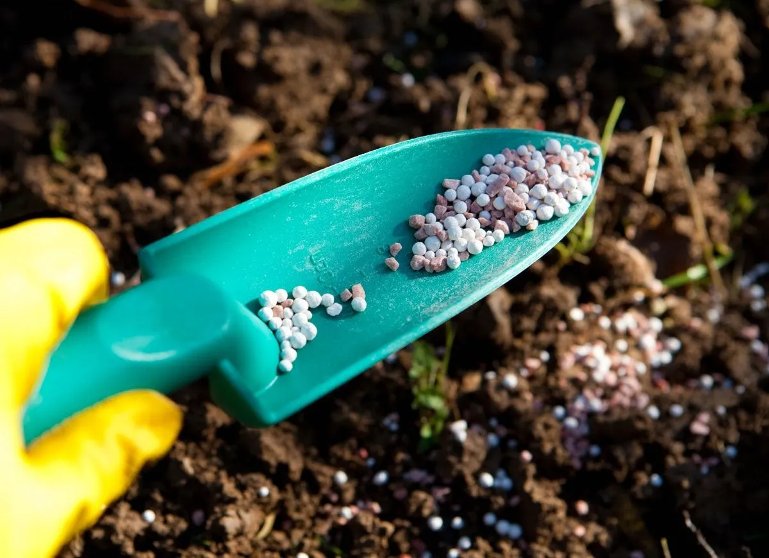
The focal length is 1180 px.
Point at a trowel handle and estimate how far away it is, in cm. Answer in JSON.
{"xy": [150, 346], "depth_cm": 36.8}
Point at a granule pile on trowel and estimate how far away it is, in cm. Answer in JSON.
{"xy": [498, 202], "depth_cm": 42.9}
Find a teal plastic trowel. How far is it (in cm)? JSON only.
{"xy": [291, 254], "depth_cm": 41.9}
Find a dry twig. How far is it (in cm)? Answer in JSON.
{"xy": [696, 213], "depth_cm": 52.3}
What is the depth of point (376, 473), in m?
0.445
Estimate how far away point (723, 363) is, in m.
0.484
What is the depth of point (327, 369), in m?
0.397
